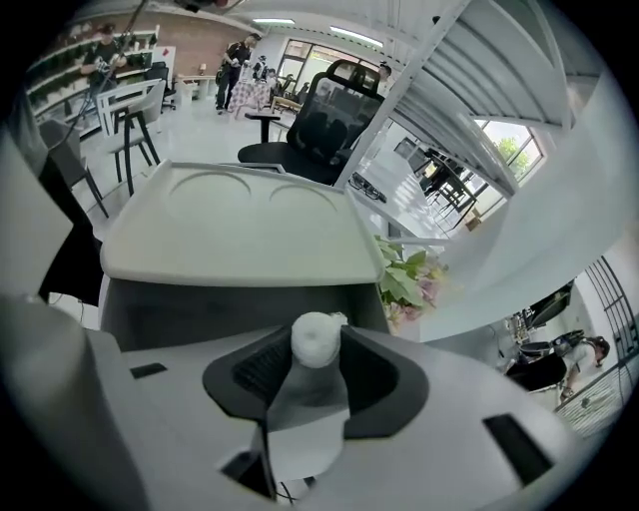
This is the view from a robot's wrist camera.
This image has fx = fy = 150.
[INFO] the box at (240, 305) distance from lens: 157 mm
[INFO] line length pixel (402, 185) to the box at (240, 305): 1053 mm
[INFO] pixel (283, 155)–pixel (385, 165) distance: 711 mm
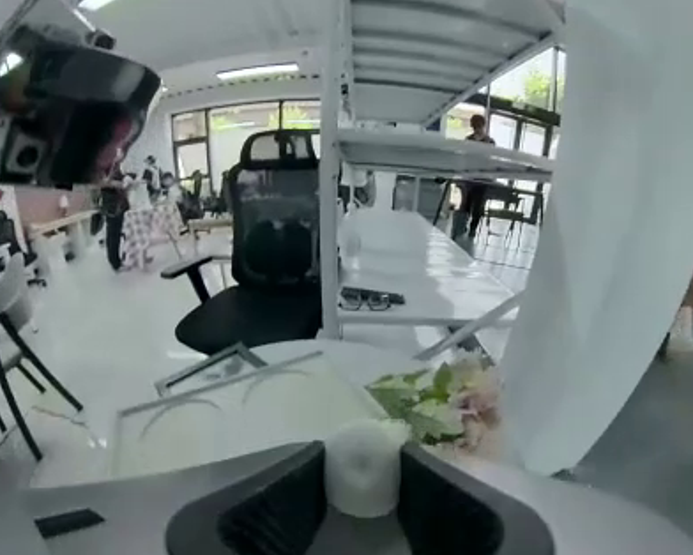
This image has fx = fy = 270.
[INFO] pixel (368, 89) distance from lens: 1310 mm
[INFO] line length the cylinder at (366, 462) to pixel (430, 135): 572 mm
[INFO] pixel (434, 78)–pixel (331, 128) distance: 1008 mm
